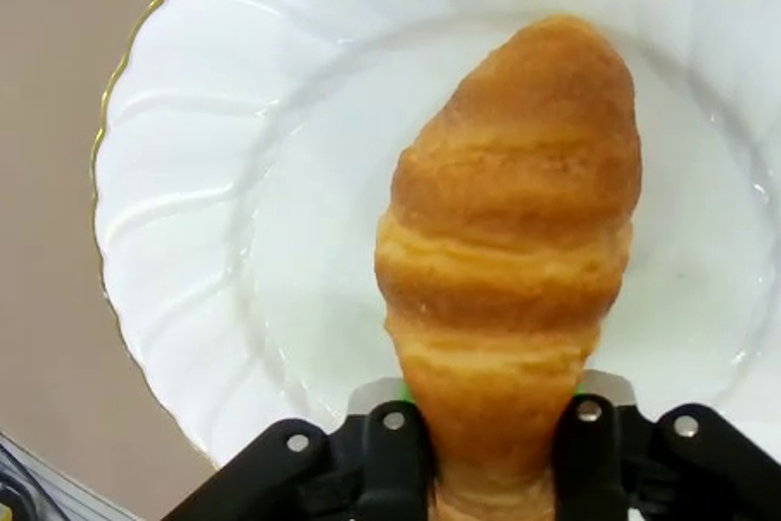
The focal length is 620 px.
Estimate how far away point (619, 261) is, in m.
0.11
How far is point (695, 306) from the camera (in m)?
0.15
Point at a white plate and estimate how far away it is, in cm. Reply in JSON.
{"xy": [218, 145], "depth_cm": 14.1}
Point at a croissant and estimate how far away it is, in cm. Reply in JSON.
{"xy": [511, 232], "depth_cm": 10.5}
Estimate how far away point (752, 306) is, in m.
0.14
